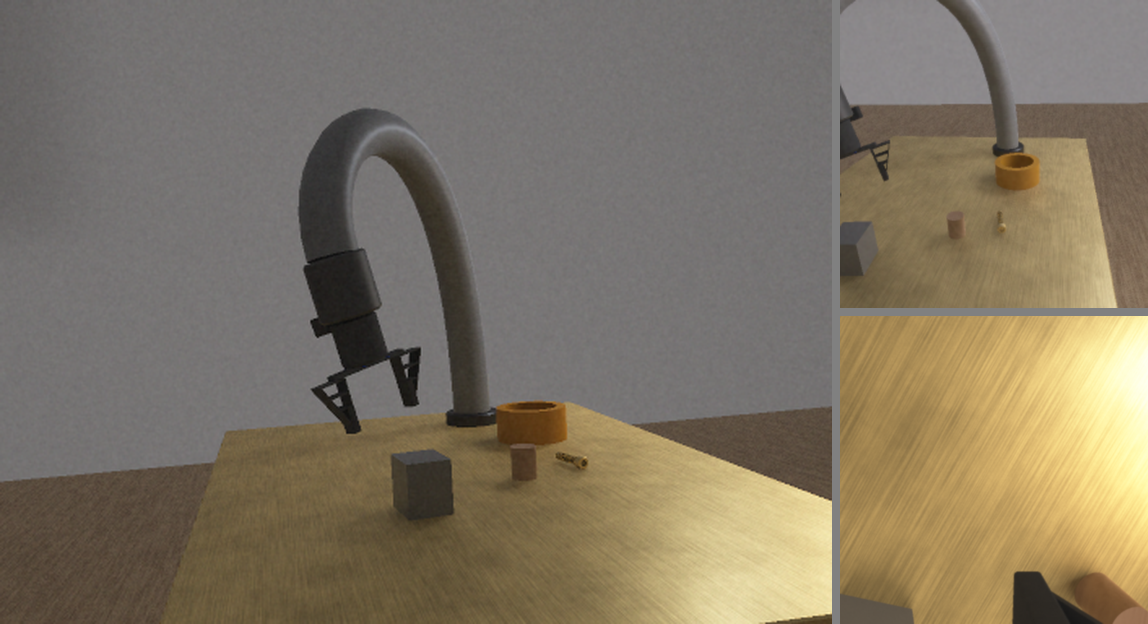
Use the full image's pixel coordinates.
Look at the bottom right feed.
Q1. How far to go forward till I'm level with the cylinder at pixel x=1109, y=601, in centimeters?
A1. Estimated 9.3 centimeters.

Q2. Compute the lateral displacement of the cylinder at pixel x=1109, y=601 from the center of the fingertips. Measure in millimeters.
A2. Something like 120 millimeters to the right.

